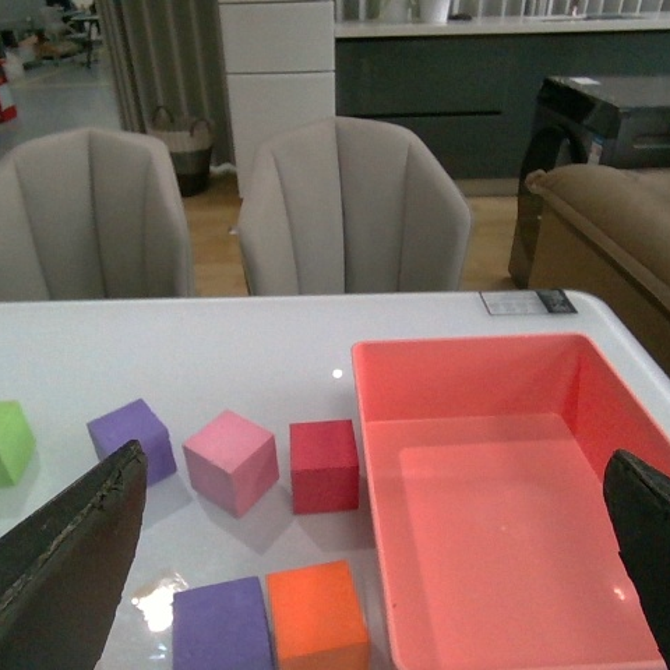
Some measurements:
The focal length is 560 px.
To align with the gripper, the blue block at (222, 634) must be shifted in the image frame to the right.
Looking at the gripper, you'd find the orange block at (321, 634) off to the left in this shot.
